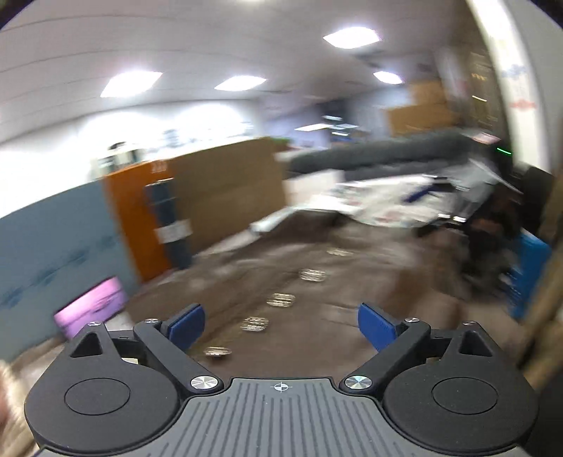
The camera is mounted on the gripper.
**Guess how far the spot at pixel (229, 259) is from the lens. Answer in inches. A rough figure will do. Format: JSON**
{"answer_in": 19}

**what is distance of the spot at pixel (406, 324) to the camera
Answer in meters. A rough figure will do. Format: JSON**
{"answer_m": 0.10}

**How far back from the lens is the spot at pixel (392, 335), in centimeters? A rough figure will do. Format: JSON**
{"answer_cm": 10}

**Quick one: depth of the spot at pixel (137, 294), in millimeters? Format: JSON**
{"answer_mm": 518}

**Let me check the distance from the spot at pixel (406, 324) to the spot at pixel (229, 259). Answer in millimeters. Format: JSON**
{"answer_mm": 413}

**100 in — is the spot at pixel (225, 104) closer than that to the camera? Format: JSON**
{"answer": false}

